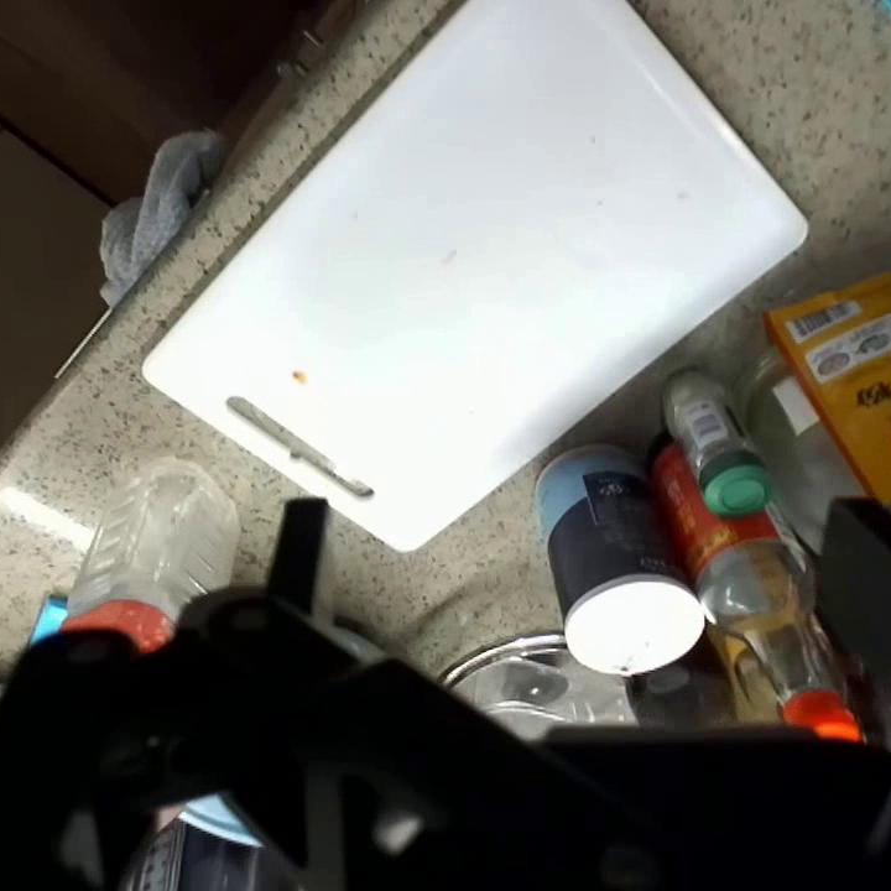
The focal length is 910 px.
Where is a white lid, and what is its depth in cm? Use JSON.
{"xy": [635, 623], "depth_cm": 57.3}
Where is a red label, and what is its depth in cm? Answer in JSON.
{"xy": [701, 533], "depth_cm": 57.3}
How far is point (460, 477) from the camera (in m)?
0.67
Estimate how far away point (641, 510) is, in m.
0.61
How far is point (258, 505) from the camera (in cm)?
68.7
